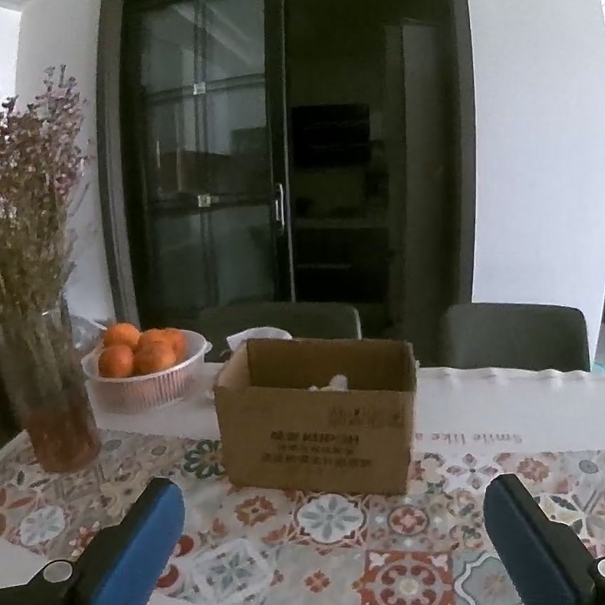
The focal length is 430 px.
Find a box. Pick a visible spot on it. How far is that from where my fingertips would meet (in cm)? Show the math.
Where the fingertips would meet: pixel (335, 481), depth ≈ 12.9 cm
Box: pixel (288, 435), depth ≈ 49.8 cm
Ahead = object depth − fingertip depth = 49.8 − 12.9 = 36.9 cm
Right of the fingertips ≈ -5.1 cm
Down from the fingertips ≈ 4.8 cm
Distance = √(ahead² + right² + down²) = √(36.9² + (-5.1)² + 4.8²) = 37.6 cm
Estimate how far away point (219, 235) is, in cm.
175.8
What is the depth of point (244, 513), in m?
0.498
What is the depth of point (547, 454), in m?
0.572
